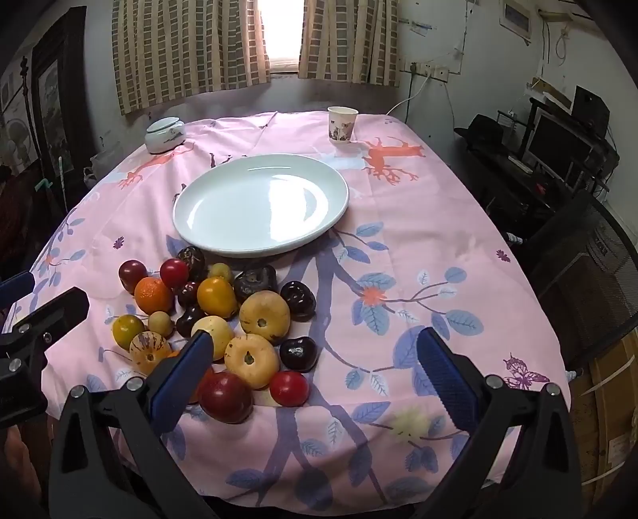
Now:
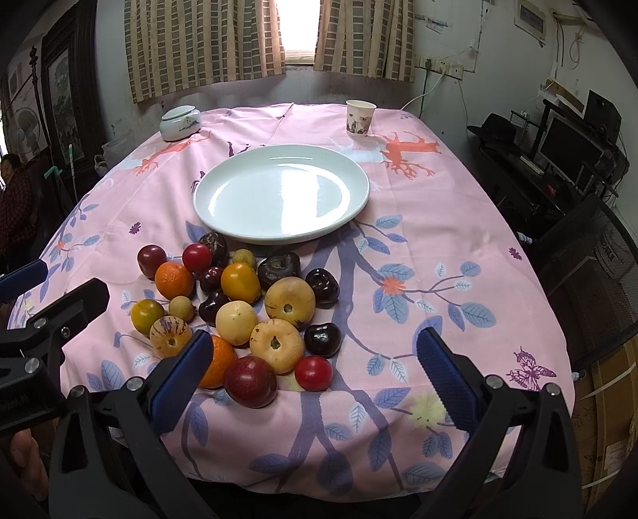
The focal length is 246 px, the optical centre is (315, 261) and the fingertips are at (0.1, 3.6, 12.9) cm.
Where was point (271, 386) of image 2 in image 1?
[244, 402]
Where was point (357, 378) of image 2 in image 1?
[335, 392]
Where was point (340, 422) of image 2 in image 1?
[316, 438]
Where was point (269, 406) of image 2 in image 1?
[244, 421]
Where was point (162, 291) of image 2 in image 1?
[141, 306]
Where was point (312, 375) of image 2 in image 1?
[287, 390]
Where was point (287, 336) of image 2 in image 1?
[261, 351]
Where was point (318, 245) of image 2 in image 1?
[296, 256]
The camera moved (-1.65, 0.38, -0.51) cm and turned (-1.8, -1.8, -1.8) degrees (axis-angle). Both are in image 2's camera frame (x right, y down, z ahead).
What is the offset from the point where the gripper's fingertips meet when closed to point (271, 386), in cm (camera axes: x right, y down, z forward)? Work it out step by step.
Same point in image 1: (244, 402)
Lens distortion: too large to triangulate
Depth by eye ≈ 15.8 cm
Right of the camera ≈ -3.2 cm
Down from the camera ≈ 9.0 cm
From the fingertips = (right, down, depth) - fingertips = (-3.2, 9.0, 15.8) - (0.1, 3.6, 12.9) = (-3.3, 5.4, 2.9) cm
Is that point where the fingertips would close? no
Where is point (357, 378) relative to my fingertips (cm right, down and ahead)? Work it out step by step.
Same point in image 1: (335, 392)
Lens distortion: too large to triangulate
Depth by eye ≈ 19.1 cm
Right of the camera ≈ 3.6 cm
Down from the camera ≈ 10.0 cm
From the fingertips = (right, down, depth) - fingertips = (3.6, 10.0, 19.1) - (0.1, 3.6, 12.9) = (3.5, 6.4, 6.2) cm
Is that point where the fingertips would close? no
